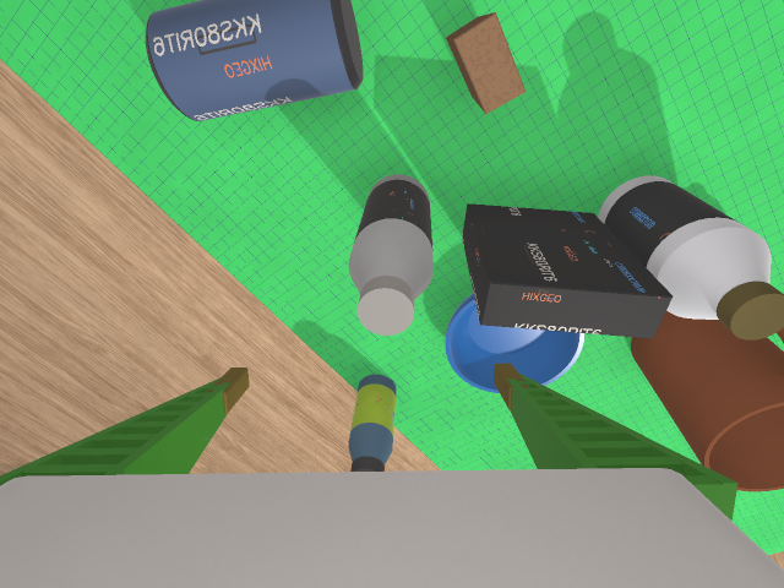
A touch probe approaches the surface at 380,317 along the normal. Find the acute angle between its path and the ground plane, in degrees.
90
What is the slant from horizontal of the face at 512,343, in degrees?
0
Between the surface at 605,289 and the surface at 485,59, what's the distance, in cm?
14.5
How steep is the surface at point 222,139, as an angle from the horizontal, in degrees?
0
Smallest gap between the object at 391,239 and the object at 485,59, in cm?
7.4
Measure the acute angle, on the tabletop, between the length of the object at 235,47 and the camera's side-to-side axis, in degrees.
11
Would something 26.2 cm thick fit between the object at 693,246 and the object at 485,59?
Nope.
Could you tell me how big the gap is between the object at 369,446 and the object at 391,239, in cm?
16.4
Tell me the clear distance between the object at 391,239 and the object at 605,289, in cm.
3.1
